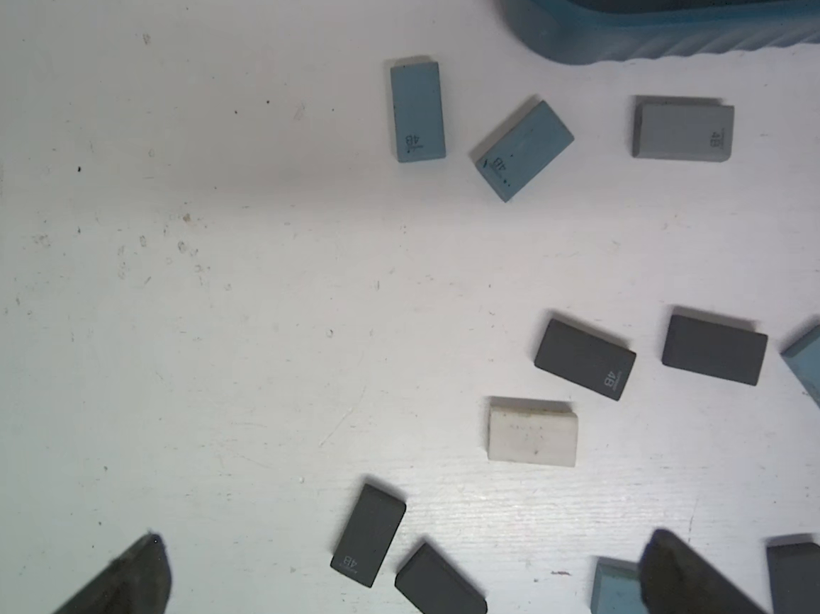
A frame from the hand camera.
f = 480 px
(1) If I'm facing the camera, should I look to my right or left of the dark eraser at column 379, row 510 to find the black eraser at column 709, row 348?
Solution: left
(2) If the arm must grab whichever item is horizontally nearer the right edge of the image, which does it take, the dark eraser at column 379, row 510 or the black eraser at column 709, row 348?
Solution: the black eraser
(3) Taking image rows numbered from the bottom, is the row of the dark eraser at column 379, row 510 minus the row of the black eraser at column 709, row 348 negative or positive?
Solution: negative
